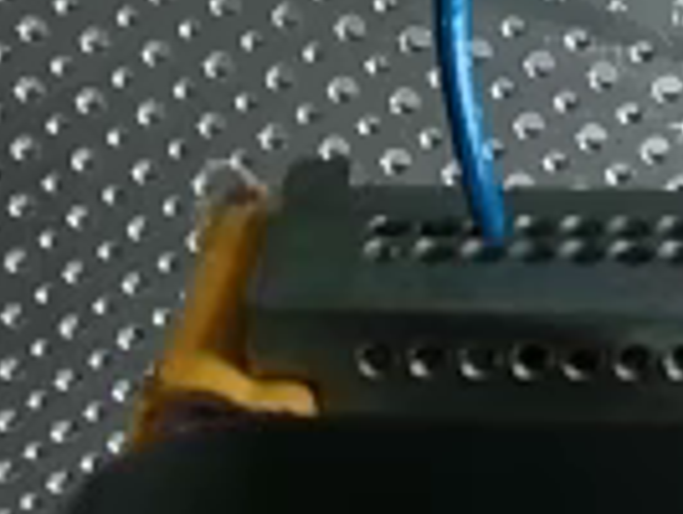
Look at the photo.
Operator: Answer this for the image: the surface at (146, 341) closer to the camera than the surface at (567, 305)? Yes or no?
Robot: no
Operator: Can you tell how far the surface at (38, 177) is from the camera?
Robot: The depth is 52.0cm.
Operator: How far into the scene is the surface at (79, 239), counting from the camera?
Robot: Its depth is about 52.5cm.
